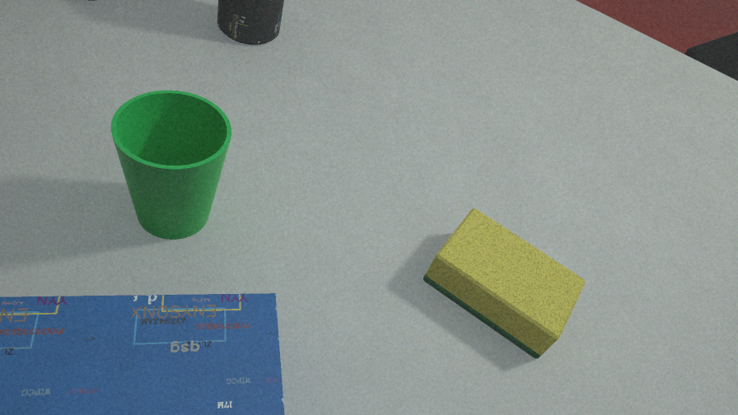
Along the optical axis, the spot at pixel x=222, y=19 is offset behind the sponge at x=506, y=283 by 15.6 cm.
The 3D distance between the cup at x=171, y=142 and the sponge at x=506, y=283 comes to 27.2 cm.
In camera coordinates, the spot at pixel x=52, y=116 has a depth of 47.8 cm.
In camera coordinates, the cup at x=171, y=142 has a depth of 42.9 cm.
The depth of the spot at pixel x=134, y=299 is 34.1 cm.
The distance between the lens and the spot at pixel x=67, y=380 is 30.3 cm.
The spot at pixel x=238, y=322 is at a depth of 34.8 cm.
